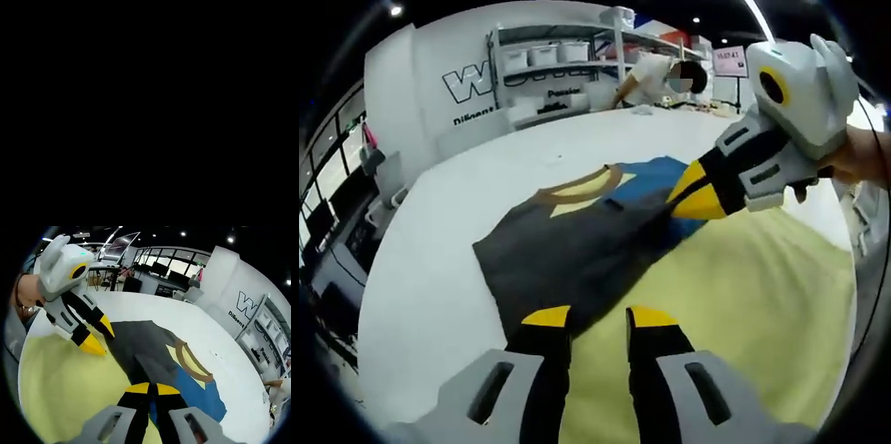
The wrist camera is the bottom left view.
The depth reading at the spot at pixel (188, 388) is 15.9 cm.
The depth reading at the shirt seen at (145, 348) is 19.9 cm.
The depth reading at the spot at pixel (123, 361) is 16.2 cm.
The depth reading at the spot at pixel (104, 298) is 32.5 cm.
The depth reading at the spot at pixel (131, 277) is 213.1 cm.
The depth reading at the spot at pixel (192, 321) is 44.9 cm.
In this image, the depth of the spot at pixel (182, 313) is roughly 47.4 cm.
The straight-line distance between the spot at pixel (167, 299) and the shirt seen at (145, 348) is 49.9 cm.
